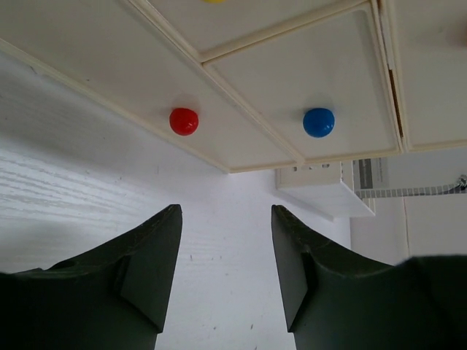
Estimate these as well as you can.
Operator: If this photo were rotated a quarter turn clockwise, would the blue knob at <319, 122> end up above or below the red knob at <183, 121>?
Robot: below
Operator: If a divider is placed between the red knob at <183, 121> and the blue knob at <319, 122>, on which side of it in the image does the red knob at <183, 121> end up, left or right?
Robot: left
